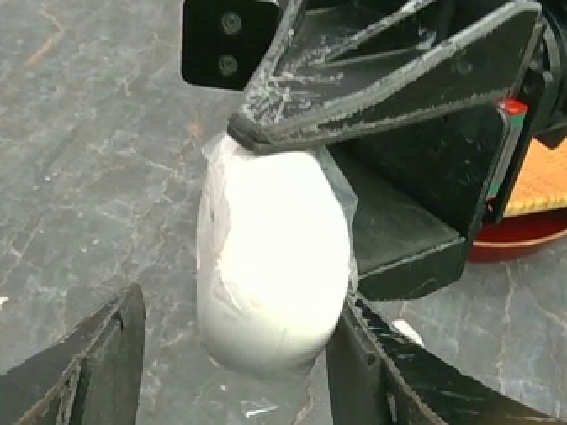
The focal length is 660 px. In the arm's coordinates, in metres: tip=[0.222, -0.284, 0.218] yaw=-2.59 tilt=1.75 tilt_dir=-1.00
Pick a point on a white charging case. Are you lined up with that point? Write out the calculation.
White charging case: pixel (271, 252)
Where the gripper would land, going straight down: (236, 300)
Gap right in the picture ≈ 0.002 m
Gap up in the picture ≈ -0.019 m, after correcting for the viewing angle (in raw pixels, the point is above the landing spot)
Picture right, in the arm's axes = (cos(yaw), sin(yaw)) = (cos(-2.59), sin(-2.59)) = (-0.852, -0.524)
Picture up, in the arm's axes = (-sin(yaw), cos(yaw)) = (0.524, -0.852)
Move = gap right × picture right + gap up × picture up = 0.002 × (-0.852, -0.524) + (-0.019) × (0.524, -0.852) = (-0.012, 0.015) m
New position = tip + move = (0.222, -0.284) + (-0.012, 0.015) = (0.210, -0.269) m
Length of the move = √((-0.012)² + 0.015²) = 0.019 m
Lined up (within 0.02 m)? 0.019 < 0.02, so yes
